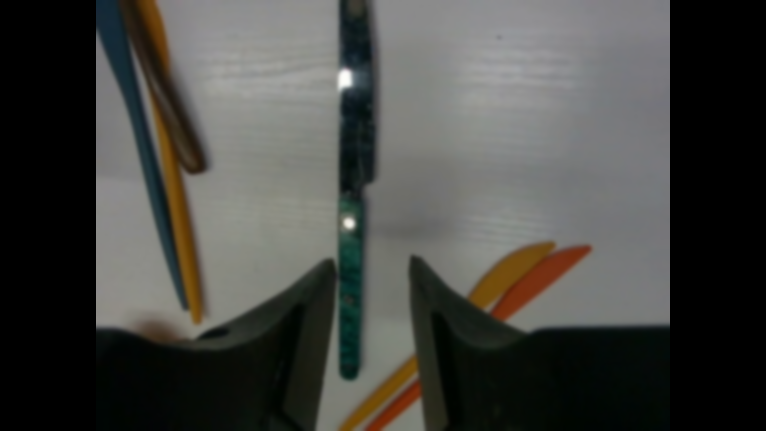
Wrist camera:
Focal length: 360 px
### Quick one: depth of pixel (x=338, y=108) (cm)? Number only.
17.1

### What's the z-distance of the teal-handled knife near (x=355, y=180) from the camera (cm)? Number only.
17.2

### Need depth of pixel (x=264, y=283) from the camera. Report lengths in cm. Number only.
21.1

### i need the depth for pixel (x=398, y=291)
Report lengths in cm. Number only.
20.2

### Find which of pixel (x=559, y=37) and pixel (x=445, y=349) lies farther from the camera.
pixel (x=559, y=37)

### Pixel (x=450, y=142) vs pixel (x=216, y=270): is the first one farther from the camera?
no

